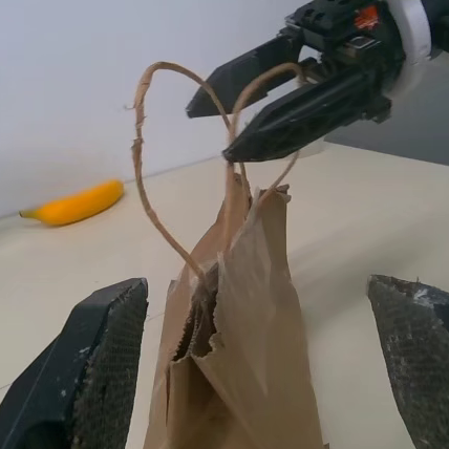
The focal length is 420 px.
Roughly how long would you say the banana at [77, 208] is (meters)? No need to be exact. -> 0.14 m
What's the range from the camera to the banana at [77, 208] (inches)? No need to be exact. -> 24 in
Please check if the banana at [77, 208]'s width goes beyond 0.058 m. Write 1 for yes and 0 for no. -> 0
